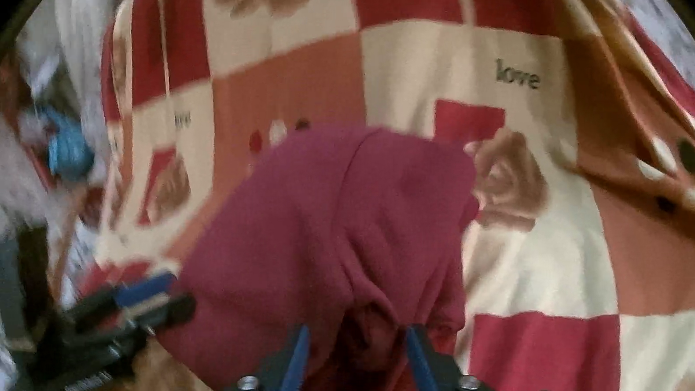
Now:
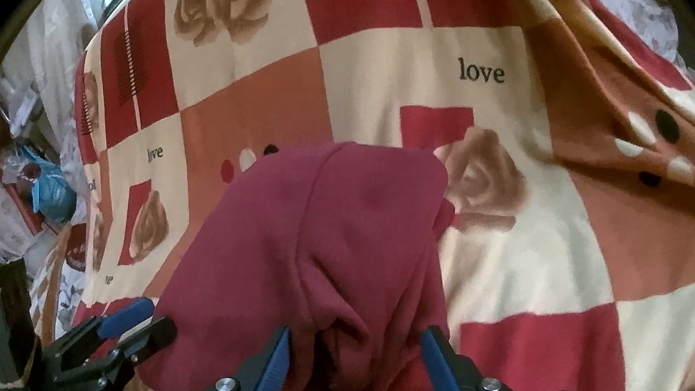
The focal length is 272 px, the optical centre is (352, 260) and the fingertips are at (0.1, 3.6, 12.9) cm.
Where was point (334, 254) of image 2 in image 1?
[365, 239]
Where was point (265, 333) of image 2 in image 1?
[292, 312]
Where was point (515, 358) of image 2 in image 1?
[521, 354]
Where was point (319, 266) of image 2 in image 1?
[350, 249]
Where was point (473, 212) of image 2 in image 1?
[496, 210]
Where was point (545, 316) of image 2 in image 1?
[552, 318]
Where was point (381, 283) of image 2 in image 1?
[409, 270]
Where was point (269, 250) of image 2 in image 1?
[300, 229]
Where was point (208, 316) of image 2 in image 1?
[232, 291]
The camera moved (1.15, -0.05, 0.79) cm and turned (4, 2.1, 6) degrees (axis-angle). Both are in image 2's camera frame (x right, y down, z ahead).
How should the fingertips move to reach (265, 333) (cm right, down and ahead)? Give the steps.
In image 1: (292, 312)
Lens distortion: too large to triangulate
Depth by eye ~ 13.8 cm
Right of the camera ~ -4.7 cm
Down from the camera ~ 3.9 cm
Offset = (right, down, depth) - fingertips = (-4.7, 3.9, 13.8) - (0.1, 3.6, 12.9) = (-4.8, 0.3, 0.9) cm
Between the fingers? maybe
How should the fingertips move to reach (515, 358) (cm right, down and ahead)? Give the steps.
In image 1: (521, 354)
Lens distortion: too large to triangulate
Depth by eye ~ 12.8 cm
Right of the camera ~ 9.3 cm
Down from the camera ~ 5.6 cm
Offset = (right, down, depth) - fingertips = (9.3, 5.6, 12.8) - (0.1, 3.6, 12.9) = (9.2, 2.0, -0.1) cm
Between the fingers? no
